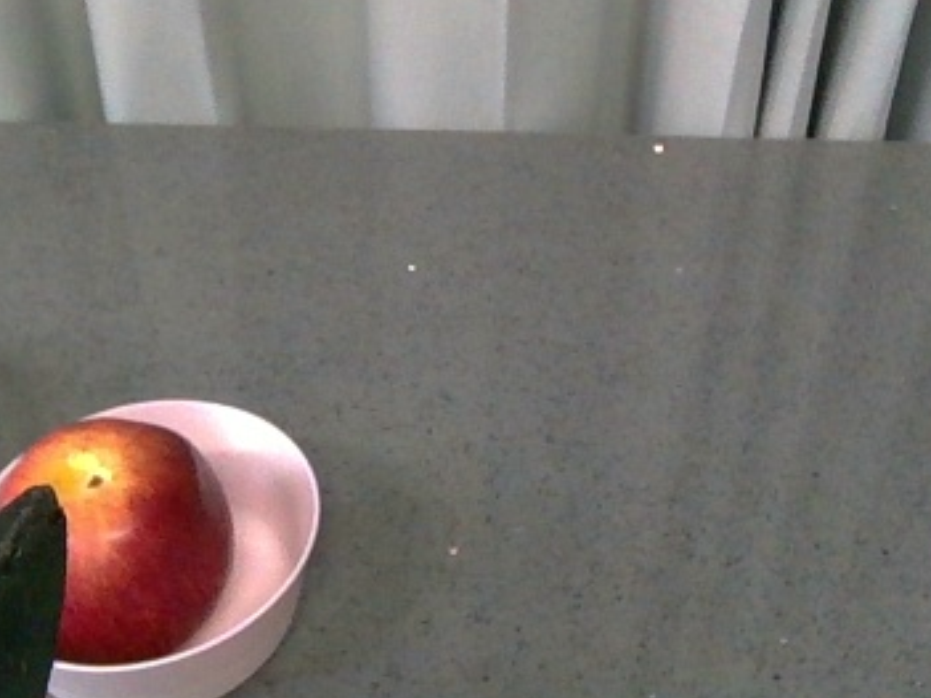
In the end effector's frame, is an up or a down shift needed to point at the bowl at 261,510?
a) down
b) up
a

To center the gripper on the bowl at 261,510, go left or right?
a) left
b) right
a

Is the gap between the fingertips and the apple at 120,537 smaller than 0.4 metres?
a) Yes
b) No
a

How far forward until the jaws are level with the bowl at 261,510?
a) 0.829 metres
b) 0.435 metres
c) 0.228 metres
c

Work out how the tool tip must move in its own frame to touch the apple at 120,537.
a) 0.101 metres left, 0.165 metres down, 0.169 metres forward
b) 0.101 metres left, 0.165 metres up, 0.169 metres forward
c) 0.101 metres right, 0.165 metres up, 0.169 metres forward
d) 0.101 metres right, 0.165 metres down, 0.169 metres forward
a

